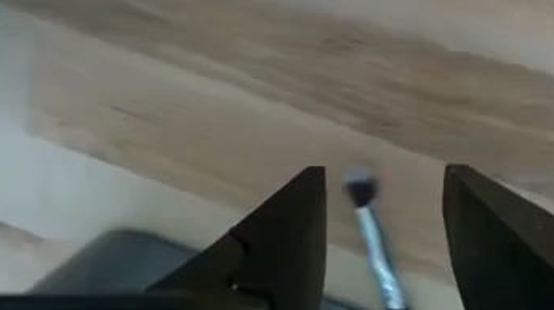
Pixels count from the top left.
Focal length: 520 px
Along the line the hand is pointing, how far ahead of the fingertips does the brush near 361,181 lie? Roughly 2.0 in.
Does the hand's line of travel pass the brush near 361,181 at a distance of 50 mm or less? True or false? True.
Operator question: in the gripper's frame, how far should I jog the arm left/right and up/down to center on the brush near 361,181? Left by 0.2 in, down by 1.0 in.
